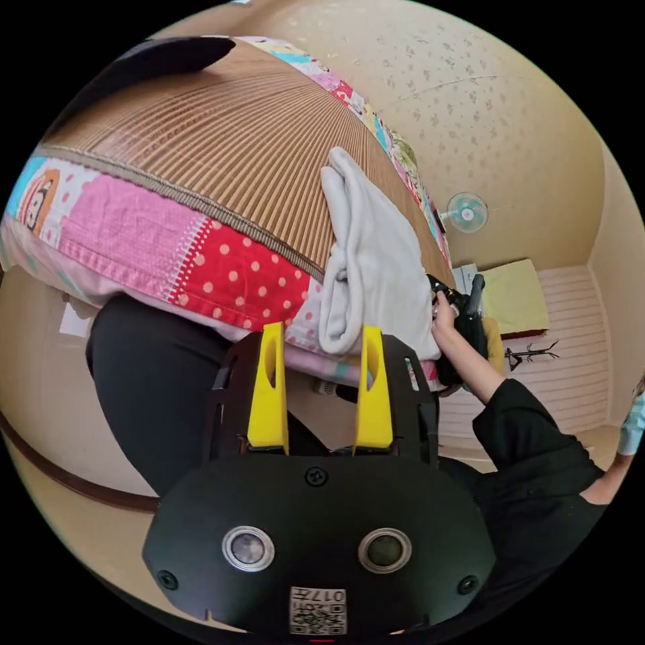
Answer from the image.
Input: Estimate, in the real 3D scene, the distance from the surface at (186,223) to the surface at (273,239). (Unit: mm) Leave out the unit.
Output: 102
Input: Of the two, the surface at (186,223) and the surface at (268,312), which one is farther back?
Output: surface at (268,312)
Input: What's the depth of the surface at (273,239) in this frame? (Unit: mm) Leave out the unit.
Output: 208
